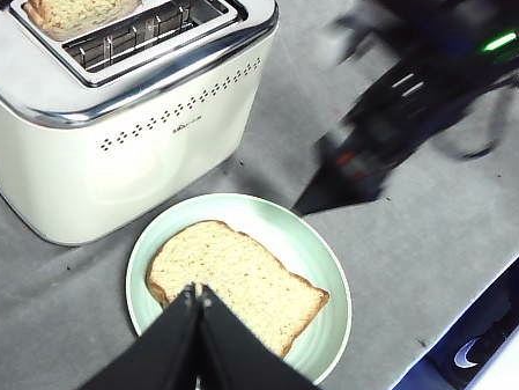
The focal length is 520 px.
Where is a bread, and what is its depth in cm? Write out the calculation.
Position in the image: (276, 302)
Opposite edges: (162, 247), (308, 323)
Apparent size = sqrt((308 - 162)^2 + (323 - 247)^2) = 165 px
Physical size ≈ 14.6 cm
Depth = focal length * physical size / apparent size = 520 * 14.6 / 165 = 46.0 cm
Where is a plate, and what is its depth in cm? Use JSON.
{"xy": [289, 238], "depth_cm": 51.7}
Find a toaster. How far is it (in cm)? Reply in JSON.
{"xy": [97, 123], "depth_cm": 35.2}
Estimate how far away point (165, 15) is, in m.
0.432
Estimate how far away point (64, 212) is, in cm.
42.9
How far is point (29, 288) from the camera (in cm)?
46.1
